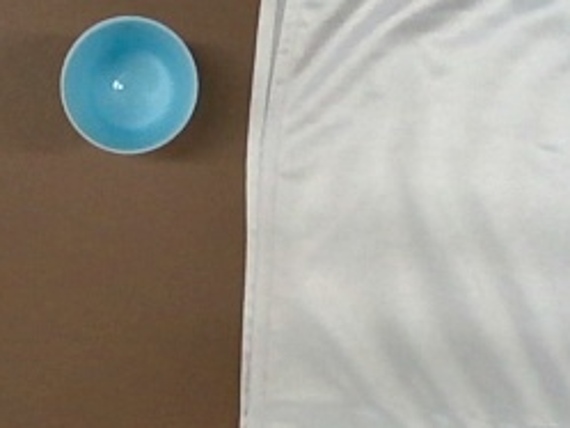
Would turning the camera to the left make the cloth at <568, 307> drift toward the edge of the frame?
Yes.

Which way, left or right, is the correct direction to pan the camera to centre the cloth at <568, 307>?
Right.

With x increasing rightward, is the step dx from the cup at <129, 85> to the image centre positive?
Yes.

